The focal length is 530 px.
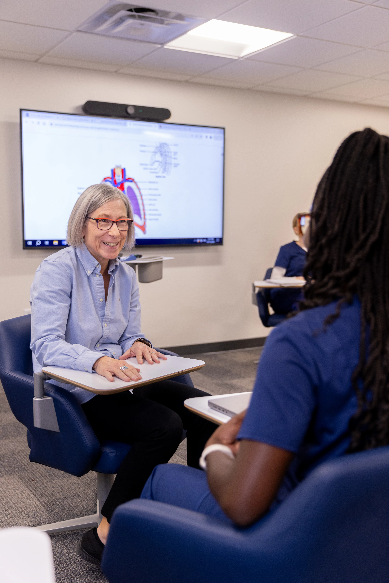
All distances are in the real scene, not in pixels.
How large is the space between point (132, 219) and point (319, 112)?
3.99m

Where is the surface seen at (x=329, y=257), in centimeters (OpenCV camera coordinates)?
(25, -6, 98)

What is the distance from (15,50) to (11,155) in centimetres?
76

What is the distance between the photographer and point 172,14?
3.36m

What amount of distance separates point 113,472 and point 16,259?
289 cm

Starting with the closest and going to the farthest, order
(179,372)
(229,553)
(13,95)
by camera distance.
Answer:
(229,553) < (179,372) < (13,95)

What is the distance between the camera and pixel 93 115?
14.4 ft

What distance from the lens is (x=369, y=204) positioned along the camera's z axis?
36.5 inches

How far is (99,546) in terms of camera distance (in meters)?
1.81

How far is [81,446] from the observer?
1.68 m

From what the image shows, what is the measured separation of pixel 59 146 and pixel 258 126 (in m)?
2.01

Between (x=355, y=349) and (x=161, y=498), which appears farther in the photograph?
(x=161, y=498)

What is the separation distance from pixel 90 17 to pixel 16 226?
169cm

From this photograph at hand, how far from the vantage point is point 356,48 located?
155 inches

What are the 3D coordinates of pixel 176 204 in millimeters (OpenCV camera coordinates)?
(-160, -787, 4797)

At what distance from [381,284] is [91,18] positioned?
311cm

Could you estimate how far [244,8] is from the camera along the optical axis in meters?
3.26

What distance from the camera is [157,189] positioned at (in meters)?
4.70

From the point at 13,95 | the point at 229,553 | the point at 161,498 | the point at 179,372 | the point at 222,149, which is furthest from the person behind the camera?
the point at 222,149

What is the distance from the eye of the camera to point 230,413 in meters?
1.25

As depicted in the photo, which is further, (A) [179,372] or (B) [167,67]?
(B) [167,67]

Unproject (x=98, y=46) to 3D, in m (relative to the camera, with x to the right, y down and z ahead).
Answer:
(-0.70, -1.79, 3.87)

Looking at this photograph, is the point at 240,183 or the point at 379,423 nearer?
the point at 379,423
